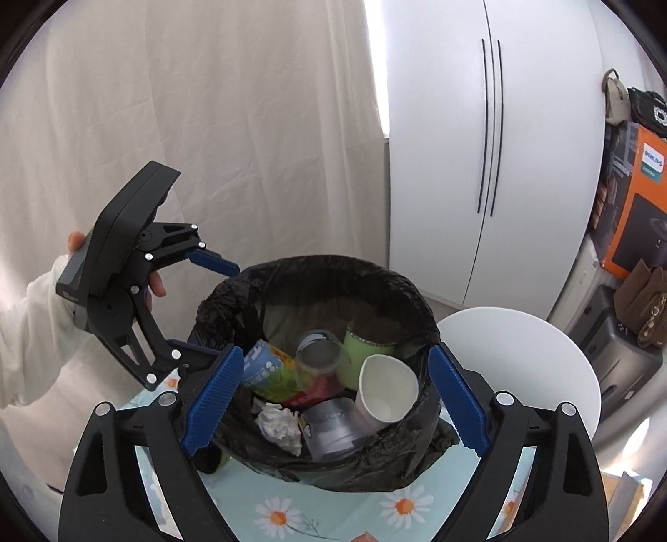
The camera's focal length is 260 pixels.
pixel column 355, row 332 vs pixel column 421, row 418 depth delta (cm) = 20.4
sensor-to-pixel column 163, row 125 distance (cm) = 40.1
closer to camera (pixel column 454, row 232 vs pixel column 215, row 328) = pixel column 215, row 328
farther from camera (pixel column 544, row 205 vs pixel column 128, row 262) = pixel column 544, row 205
d(pixel column 421, row 418, pixel column 163, row 125) (cm) = 66.1
